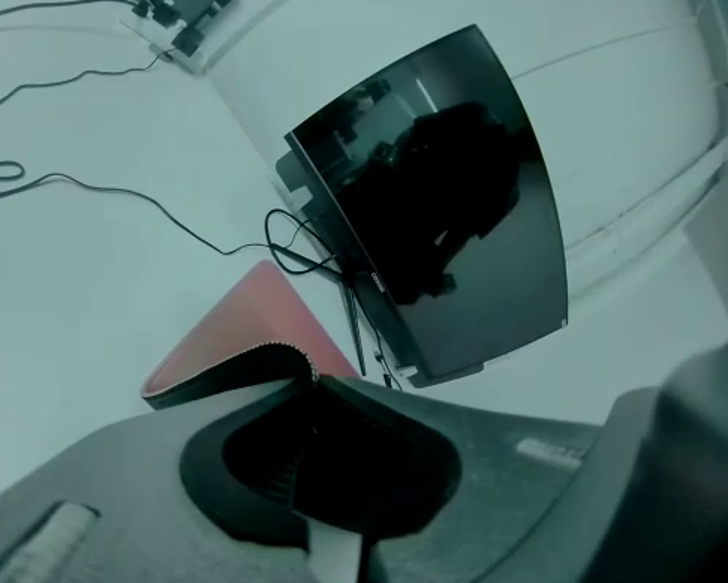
[INFO] estimated depth of the point at (207, 93) (centimeters): 29.9
[INFO] lens-to-point at (246, 113) distance (centimeters): 41.1
[INFO] spatial distance the point at (507, 114) to the point at (192, 309) (centimeters): 50.8
[INFO] the point at (507, 114) depth (centimeters): 27.7
[INFO] distance to the point at (361, 87) minus distance to the point at (161, 387) (centimeters): 13.6
[INFO] closest between the point at (192, 309) and the point at (466, 360): point at (192, 309)
[INFO] 3D dist the point at (361, 87) to the point at (161, 387) (centimeters): 44.6
